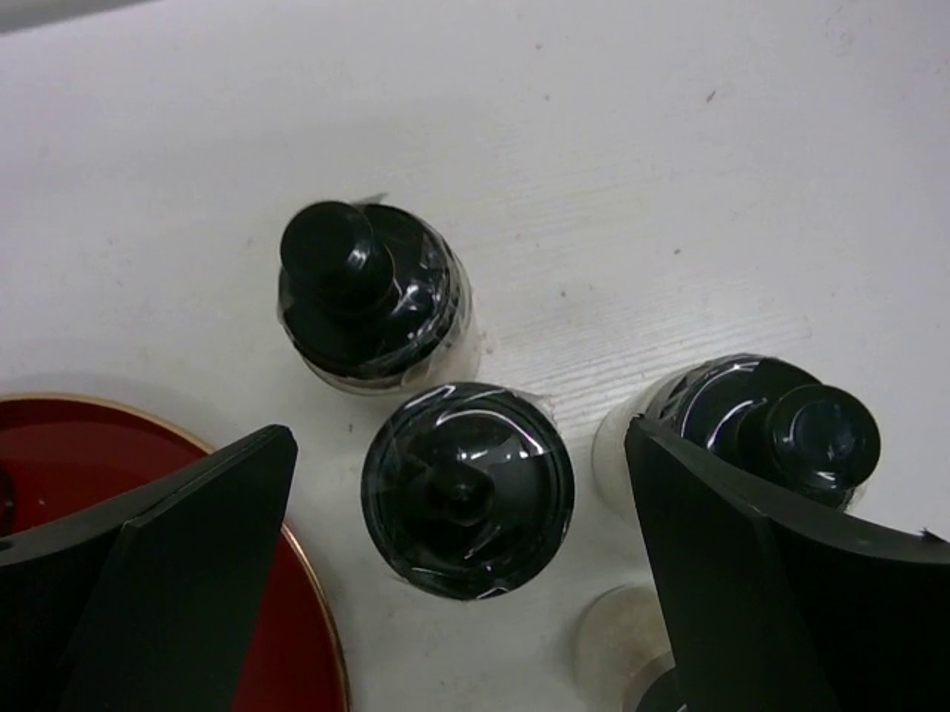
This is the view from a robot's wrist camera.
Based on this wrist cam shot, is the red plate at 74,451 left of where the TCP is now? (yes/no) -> yes
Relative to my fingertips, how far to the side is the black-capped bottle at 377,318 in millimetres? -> left 24 mm
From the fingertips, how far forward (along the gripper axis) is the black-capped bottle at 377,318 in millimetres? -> 39 mm
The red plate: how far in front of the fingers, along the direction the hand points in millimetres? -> 66 mm
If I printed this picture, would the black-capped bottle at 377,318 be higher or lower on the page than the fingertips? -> higher
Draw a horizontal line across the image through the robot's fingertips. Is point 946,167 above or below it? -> above
